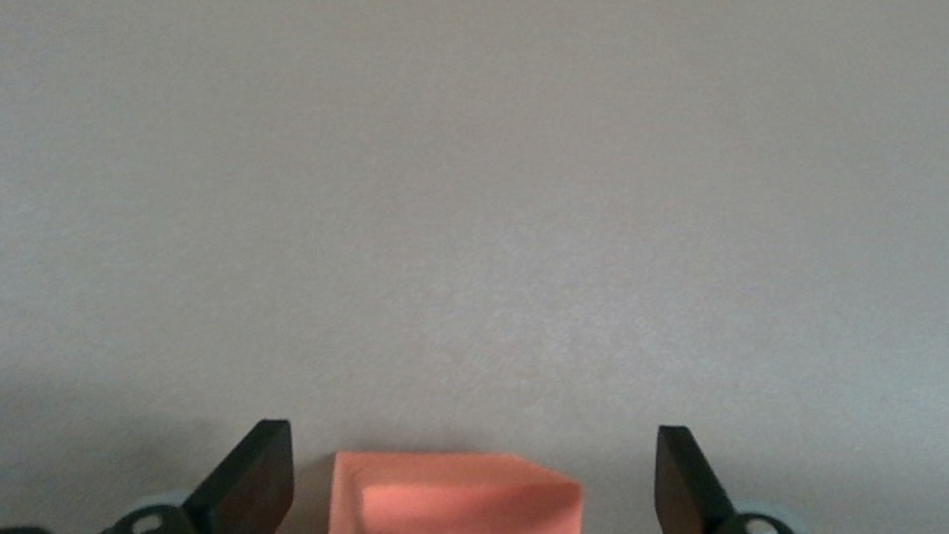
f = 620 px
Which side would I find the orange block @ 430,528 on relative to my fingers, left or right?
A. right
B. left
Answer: B. left
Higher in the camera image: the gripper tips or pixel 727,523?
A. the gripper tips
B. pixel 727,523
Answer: A. the gripper tips
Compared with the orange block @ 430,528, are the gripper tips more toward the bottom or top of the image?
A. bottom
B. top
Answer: B. top
